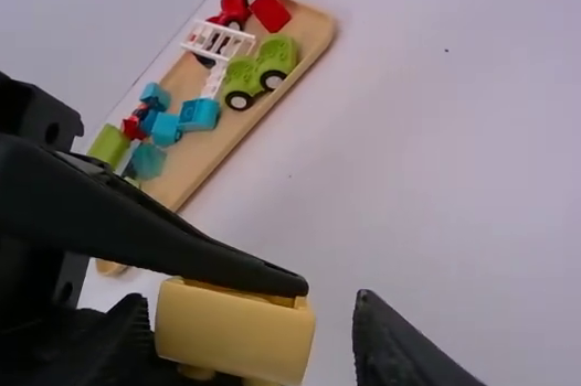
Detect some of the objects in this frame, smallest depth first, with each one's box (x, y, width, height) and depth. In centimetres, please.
- green toy car: [221, 34, 76, 77]; 46.0 cm
- blue toy block: [179, 98, 41, 34]; 49.3 cm
- blue toy block: [129, 143, 38, 38]; 52.8 cm
- blue toy block: [151, 112, 31, 35]; 53.1 cm
- blue toy block: [139, 109, 19, 27]; 58.8 cm
- small red toy: [122, 103, 28, 37]; 59.3 cm
- blue toy block: [140, 83, 31, 28]; 60.1 cm

